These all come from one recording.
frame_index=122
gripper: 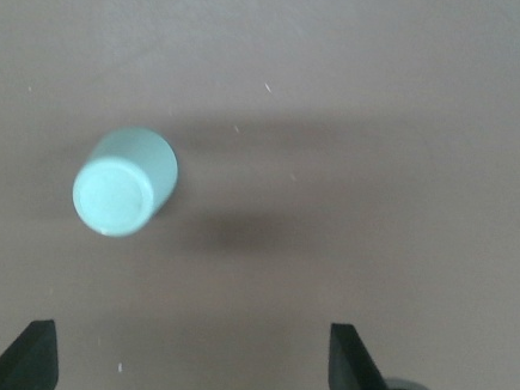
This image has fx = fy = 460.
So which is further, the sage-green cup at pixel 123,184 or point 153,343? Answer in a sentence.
The more distant is point 153,343.
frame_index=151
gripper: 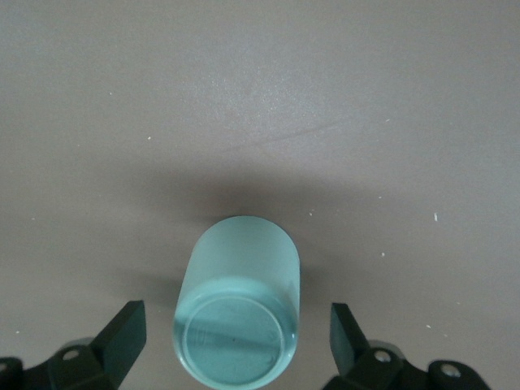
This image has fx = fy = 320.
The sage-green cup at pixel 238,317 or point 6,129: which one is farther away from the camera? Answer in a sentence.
I think point 6,129.
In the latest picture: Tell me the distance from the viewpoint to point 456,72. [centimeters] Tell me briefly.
Close to 19.5 centimeters.
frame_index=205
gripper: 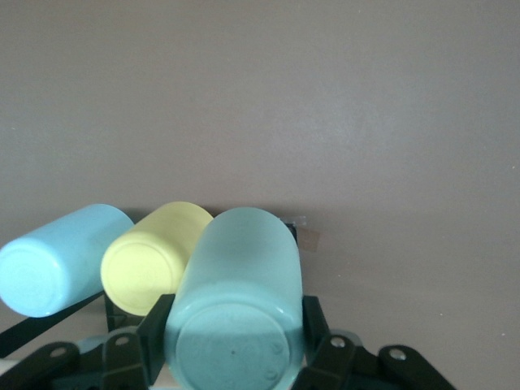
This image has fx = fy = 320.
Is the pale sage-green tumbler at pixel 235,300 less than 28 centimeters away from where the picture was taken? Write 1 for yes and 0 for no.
1
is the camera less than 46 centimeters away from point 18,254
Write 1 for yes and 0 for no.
1
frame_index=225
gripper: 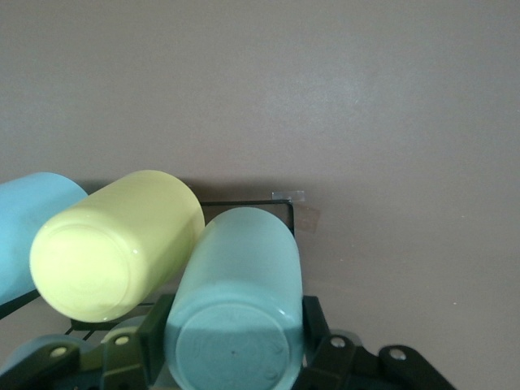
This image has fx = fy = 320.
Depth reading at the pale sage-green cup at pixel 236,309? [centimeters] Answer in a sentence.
That's 11.4 centimeters.
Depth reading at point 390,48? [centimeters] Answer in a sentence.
That's 27.3 centimeters.
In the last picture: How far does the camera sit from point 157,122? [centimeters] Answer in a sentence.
The camera is 29.3 centimeters from point 157,122.
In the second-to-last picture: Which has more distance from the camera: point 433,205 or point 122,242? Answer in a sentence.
Point 433,205 is further away.
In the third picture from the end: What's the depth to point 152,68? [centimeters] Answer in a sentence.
The depth is 19.8 centimeters.
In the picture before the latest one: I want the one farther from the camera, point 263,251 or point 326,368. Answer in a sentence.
Point 263,251 is deeper.
